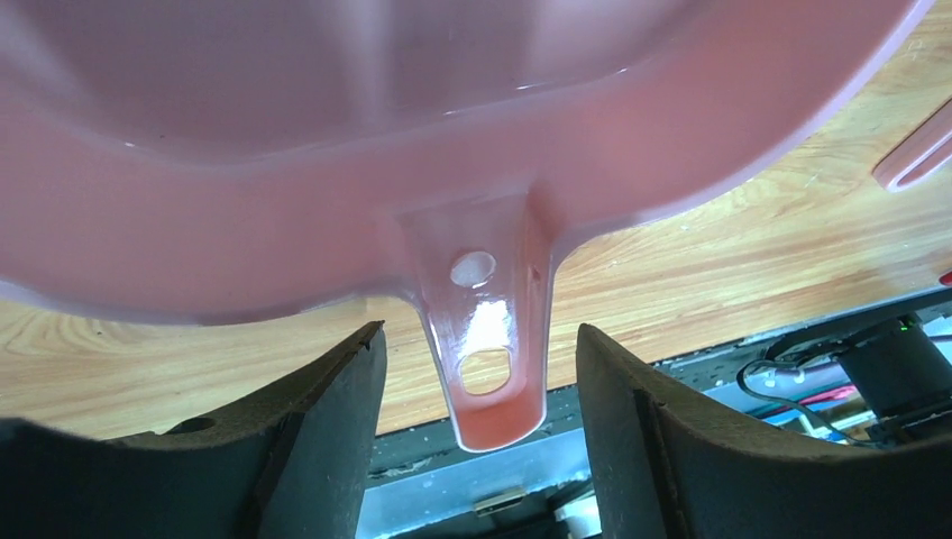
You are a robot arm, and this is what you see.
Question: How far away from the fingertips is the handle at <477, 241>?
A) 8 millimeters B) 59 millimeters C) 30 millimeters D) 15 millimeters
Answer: B) 59 millimeters

